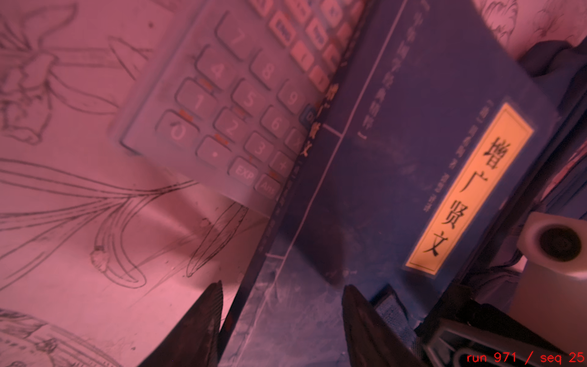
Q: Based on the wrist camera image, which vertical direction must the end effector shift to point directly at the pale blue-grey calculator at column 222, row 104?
Go up to aim at the pale blue-grey calculator at column 222, row 104.
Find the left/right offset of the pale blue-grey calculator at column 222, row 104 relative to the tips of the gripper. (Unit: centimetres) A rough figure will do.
Should be 2 centimeters left.
